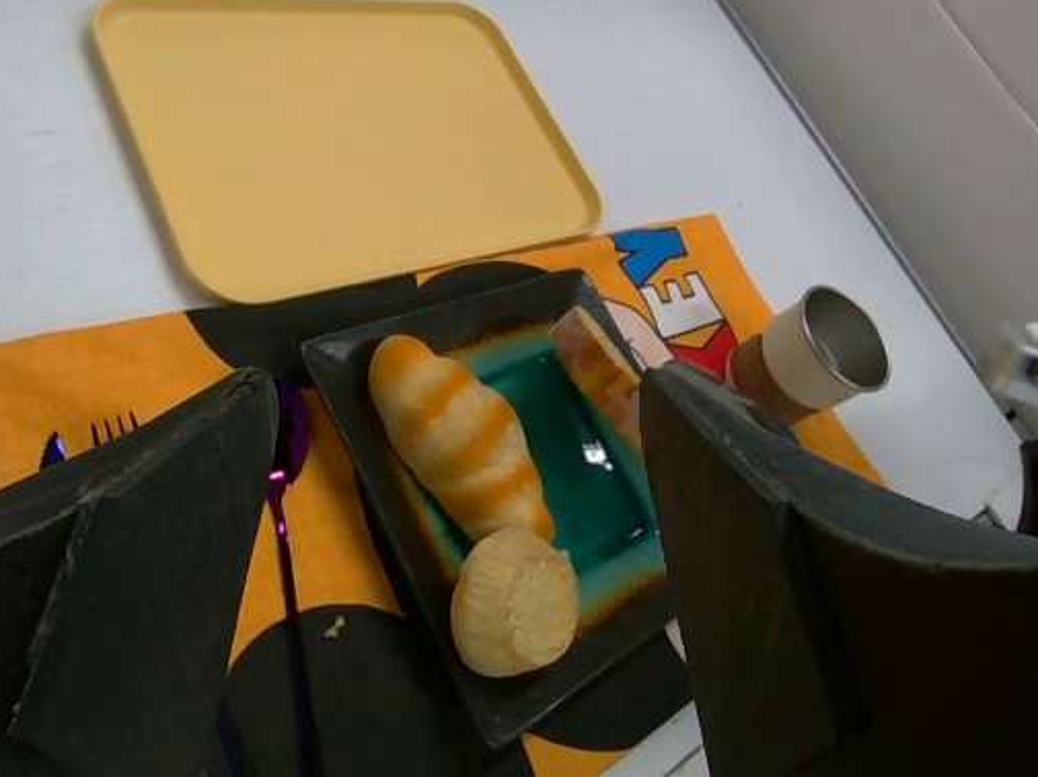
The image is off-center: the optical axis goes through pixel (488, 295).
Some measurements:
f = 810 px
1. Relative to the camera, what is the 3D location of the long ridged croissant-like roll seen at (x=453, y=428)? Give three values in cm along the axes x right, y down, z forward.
[-1.7, 6.4, 38.9]
